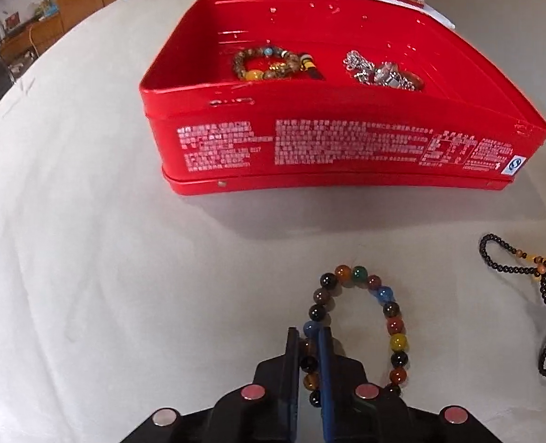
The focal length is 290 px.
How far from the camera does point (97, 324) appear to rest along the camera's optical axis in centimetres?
11.6

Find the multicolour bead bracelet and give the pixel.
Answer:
[395,318]

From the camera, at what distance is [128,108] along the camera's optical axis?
20.9cm

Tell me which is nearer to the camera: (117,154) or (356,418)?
(356,418)

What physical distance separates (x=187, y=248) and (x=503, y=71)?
0.63 m

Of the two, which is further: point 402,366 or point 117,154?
point 117,154

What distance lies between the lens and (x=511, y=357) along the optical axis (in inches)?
4.15

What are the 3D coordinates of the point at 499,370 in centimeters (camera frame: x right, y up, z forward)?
(12.0, -7.6, 10.2)

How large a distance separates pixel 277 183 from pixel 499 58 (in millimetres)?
705

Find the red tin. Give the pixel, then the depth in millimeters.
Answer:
(341, 144), 136 millimeters

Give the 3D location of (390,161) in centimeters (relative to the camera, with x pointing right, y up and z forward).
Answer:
(6.3, 3.5, 14.7)

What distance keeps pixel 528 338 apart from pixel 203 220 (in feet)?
0.67

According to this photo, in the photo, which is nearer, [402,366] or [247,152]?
[402,366]

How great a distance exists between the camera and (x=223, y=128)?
0.12m

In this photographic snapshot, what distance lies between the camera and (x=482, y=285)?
0.13 m

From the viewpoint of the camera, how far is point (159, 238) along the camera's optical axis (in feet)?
0.47

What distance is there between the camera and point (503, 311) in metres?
0.12

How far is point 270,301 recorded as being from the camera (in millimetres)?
126

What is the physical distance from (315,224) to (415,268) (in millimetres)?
58
